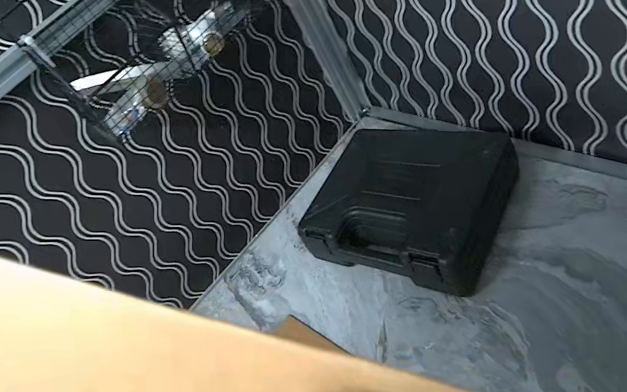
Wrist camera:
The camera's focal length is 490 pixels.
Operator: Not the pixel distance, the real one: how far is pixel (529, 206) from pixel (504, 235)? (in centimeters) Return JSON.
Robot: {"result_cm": 4.7}
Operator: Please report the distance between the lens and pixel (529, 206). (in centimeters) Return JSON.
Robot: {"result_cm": 58.3}
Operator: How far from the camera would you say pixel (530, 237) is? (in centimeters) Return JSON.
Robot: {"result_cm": 55.6}
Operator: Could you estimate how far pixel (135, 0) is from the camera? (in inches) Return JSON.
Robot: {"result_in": 25.1}
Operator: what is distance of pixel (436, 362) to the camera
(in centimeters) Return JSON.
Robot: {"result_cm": 51.6}
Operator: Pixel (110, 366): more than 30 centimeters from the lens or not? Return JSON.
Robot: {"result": false}
